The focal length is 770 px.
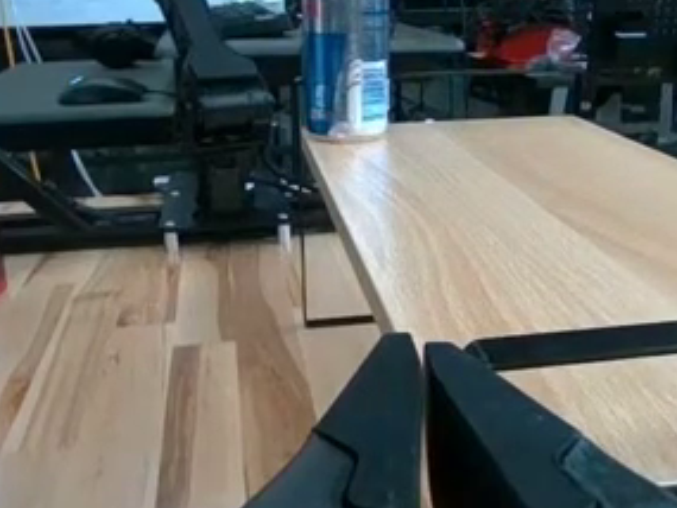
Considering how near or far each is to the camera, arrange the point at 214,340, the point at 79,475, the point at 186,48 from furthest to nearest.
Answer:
the point at 186,48 > the point at 214,340 > the point at 79,475

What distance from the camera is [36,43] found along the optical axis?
3089 mm

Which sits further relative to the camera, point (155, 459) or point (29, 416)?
point (29, 416)

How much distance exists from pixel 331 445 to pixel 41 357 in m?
0.513

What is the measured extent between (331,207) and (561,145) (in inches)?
6.78

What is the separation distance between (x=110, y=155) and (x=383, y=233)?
3.004ft

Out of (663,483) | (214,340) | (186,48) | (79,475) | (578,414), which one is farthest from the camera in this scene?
(186,48)

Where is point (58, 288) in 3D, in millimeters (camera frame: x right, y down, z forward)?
(-235, 29, 655)

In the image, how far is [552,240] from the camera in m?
0.300

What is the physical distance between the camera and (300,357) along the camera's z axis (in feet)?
1.745

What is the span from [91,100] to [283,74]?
303 millimetres

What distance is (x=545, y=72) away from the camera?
2.498 m

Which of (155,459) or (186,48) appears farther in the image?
(186,48)

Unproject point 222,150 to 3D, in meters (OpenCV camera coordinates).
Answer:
(-0.109, -0.098, 0.729)

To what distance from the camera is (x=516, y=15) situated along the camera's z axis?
2888 mm

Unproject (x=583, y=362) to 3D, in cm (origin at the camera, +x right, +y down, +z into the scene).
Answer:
(6.6, 2.9, 20.6)

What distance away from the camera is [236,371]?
1.694 ft

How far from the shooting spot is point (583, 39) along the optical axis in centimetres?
256.4

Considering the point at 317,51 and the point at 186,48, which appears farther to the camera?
the point at 186,48

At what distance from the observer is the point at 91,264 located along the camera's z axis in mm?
708

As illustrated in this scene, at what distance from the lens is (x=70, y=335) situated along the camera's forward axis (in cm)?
57.2

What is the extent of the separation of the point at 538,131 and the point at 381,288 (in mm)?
278
